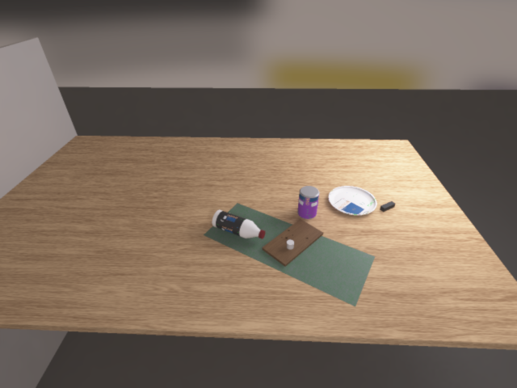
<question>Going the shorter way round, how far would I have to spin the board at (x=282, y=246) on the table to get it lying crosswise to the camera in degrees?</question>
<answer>45°.</answer>
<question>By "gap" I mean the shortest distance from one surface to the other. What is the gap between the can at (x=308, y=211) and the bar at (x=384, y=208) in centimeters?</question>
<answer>25.6 cm.</answer>
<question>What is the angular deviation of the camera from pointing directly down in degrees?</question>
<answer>53°.</answer>
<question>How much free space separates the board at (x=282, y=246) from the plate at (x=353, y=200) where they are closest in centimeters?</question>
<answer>14.0 cm.</answer>
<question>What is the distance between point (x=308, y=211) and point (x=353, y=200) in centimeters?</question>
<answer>23.2 cm.</answer>
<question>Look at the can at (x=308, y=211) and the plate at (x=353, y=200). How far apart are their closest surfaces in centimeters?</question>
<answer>7.1 cm.</answer>
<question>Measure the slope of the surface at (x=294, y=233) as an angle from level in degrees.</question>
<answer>0°.</answer>
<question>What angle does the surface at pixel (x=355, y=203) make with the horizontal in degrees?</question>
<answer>0°.</answer>
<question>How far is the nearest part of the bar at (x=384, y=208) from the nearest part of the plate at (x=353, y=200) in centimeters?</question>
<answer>1.5 cm.</answer>
